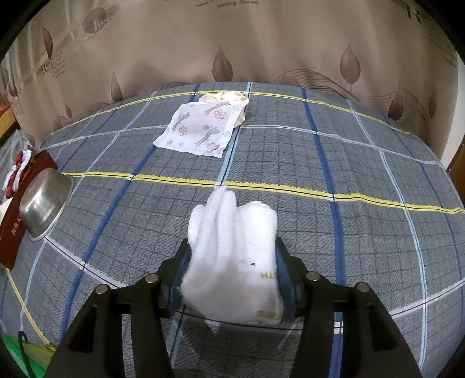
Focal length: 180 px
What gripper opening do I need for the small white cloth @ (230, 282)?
4.6 cm
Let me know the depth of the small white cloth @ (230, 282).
7.8 cm
